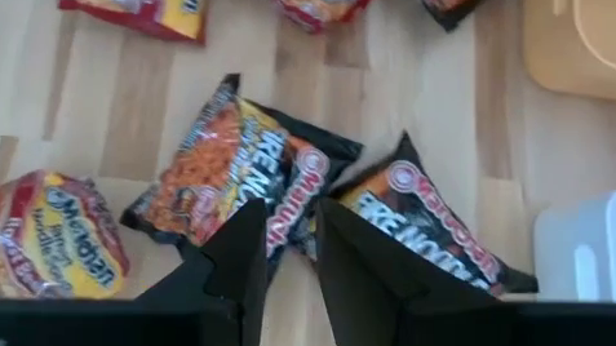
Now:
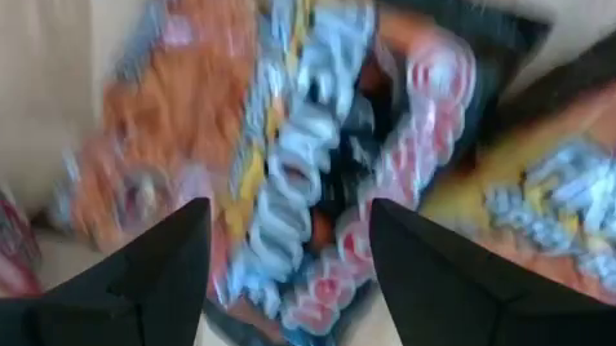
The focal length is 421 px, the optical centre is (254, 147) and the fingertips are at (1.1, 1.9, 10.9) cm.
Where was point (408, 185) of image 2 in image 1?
[297, 202]
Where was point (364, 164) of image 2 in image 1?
[279, 193]
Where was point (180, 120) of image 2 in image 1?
[204, 169]
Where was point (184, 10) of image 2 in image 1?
[211, 126]
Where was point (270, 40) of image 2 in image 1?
[243, 140]
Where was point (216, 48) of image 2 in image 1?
[222, 141]
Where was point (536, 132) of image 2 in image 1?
[353, 188]
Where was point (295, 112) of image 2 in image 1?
[251, 169]
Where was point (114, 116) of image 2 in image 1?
[177, 165]
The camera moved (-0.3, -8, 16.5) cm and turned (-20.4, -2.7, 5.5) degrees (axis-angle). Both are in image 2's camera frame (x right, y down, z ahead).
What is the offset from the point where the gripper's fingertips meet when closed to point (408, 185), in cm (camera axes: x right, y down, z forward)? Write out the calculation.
In image 1: (297, 202)
Lens distortion: small
Without the rotation = (297, 202) rotated by (20.4, 2.7, -5.5) degrees = (316, 45)
Shift in y = 45 - 185 = -140 px
Pixels from centre = 45 - 147 = -102 px
Depth = (focal length * move down - pixels from centre * move ahead) / shift = (421 * (-8) - (-102) * 16.5) / (-140) = (-3368 - (-1683)) / (-140) = -1685 / (-140) = 12.0 cm
Right of the camera = (x - centre x) * depth / focal length = (408 - 254) * 12.0 / 421 = 4.4 cm
Down from the camera = (y - centre y) * depth / focal length = (185 - 147) * 12.0 / 421 = 1.1 cm
From the fingertips = (right, down, depth) - fingertips = (4.4, 1.1, 12.0) - (1.1, 1.9, 10.9) = (3.3, -0.8, 1.1) cm
Between the fingers? maybe
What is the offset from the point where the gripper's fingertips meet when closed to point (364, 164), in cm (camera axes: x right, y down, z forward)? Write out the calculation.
In image 1: (279, 193)
Lens distortion: small
Without the rotation = (279, 193) rotated by (20.4, 2.7, -5.5) degrees = (297, 37)
Shift in y = 37 - 164 = -127 px
Pixels from centre = 37 - 147 = -110 px
Depth = (focal length * move down - pixels from centre * move ahead) / shift = (421 * (-8) - (-110) * 16.5) / (-127) = (-3368 - (-1815)) / (-127) = -1553 / (-127) = 12.2 cm
Right of the camera = (x - centre x) * depth / focal length = (364 - 254) * 12.2 / 421 = 3.2 cm
Down from the camera = (y - centre y) * depth / focal length = (164 - 147) * 12.2 / 421 = 0.5 cm
From the fingertips = (right, down, depth) - fingertips = (3.2, 0.5, 12.2) - (1.1, 1.9, 10.9) = (2.1, -1.4, 1.3) cm
Between the fingers? no
